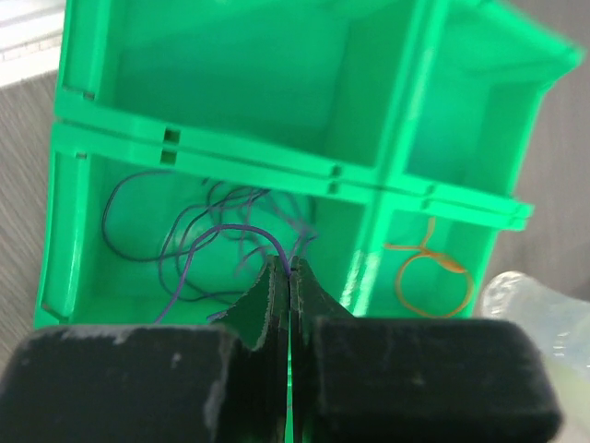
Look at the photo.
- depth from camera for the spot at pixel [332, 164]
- Depth: 199 millimeters.
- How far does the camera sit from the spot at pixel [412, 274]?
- The spot at pixel [412, 274] sits about 341 millimeters away.
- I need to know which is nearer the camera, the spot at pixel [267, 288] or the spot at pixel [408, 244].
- Going with the spot at pixel [267, 288].
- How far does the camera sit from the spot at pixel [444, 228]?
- Looks like 342 millimeters.
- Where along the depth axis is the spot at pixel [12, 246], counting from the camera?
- That's 219 millimeters.
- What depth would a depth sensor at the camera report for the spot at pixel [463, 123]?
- Its depth is about 321 millimeters.
